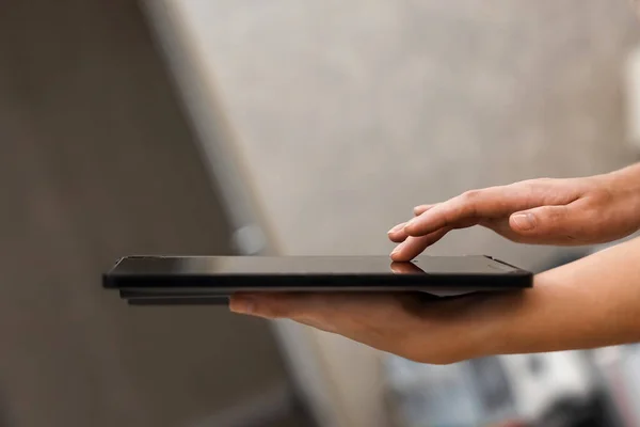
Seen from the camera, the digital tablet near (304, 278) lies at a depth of 641 millimetres.
